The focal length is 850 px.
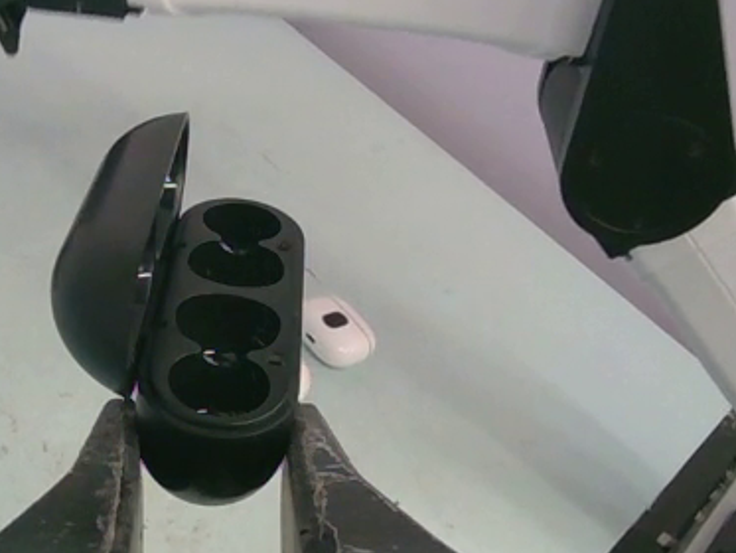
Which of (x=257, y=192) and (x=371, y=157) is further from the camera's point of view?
(x=371, y=157)

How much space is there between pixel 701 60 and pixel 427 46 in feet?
2.109

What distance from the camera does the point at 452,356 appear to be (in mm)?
621

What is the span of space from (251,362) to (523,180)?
0.806 m

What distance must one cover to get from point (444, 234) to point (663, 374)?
217 millimetres

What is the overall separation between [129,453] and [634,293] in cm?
81.0

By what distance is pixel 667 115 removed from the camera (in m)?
0.328

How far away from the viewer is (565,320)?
743 mm

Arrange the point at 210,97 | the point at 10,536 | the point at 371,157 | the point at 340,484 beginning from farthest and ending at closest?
the point at 371,157 > the point at 210,97 > the point at 340,484 > the point at 10,536

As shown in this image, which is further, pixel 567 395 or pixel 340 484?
pixel 567 395

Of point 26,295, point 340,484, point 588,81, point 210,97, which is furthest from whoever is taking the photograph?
point 210,97

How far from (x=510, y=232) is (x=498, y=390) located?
242 mm

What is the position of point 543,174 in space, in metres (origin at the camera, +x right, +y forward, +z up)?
(0.172, 0.892, 0.101)

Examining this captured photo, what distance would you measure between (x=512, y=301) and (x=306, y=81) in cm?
31.8

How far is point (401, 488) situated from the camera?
1.616 feet

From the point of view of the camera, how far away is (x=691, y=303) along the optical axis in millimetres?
383

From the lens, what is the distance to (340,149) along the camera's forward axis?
0.789 metres

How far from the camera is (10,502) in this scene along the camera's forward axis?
1.187 feet

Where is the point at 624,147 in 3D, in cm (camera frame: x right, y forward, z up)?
(9.3, 33.4, 4.7)

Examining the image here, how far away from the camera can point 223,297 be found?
0.428 ft

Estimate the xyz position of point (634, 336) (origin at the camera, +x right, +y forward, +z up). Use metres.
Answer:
(0.228, 0.777, -0.053)

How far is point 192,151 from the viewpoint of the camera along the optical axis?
0.669m

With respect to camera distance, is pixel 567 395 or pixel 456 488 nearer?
pixel 456 488
